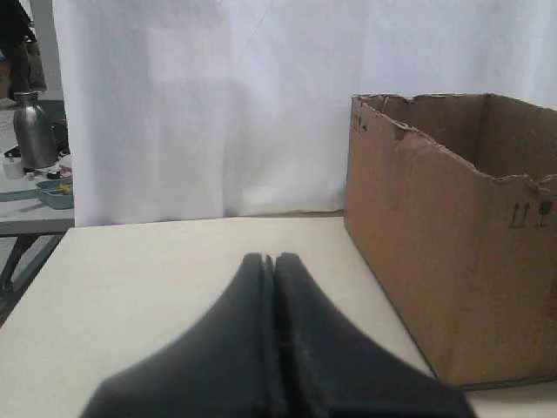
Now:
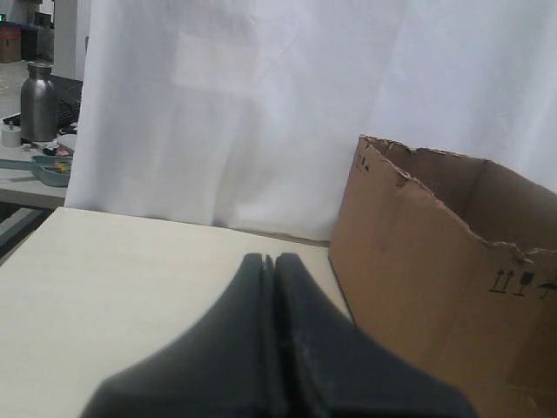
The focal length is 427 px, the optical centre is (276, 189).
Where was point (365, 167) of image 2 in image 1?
[363, 127]
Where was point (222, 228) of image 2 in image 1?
[232, 218]
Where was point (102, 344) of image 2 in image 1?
[131, 354]
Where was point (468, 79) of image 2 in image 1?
[455, 13]
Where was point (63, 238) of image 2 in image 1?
[78, 257]
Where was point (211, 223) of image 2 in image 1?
[222, 214]
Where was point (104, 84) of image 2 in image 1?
[85, 98]
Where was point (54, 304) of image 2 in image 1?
[79, 324]
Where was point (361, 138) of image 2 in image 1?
[354, 98]
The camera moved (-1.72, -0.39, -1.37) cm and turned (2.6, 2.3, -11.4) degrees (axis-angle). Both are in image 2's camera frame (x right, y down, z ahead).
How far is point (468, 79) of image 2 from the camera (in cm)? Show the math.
In image 1: (455, 13)
Lens distortion: small
With the camera's turn undone = (455, 13) rotated by (-2.6, -2.3, 11.4) degrees = (461, 74)
Disparity in x = 461 - 468 = -7 px, too small to triangulate
Estimated depth ≈ 62.9 cm
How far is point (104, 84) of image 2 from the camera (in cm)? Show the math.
In image 1: (85, 98)
Lens distortion: small
With the camera's turn undone = (85, 98) rotated by (-2.6, -2.3, 11.4) degrees = (87, 79)
Disparity in x = 87 - 104 = -17 px
Pixels from centre = 87 - 276 = -189 px
Depth = (focal length × move right - pixels from centre × move ahead) / disparity = (427 × (-1.72) - (-189) × (-1.37)) / (-17) = (-734.44 - 258.93) / (-17) = -993.37 / (-17) = 58.4 cm
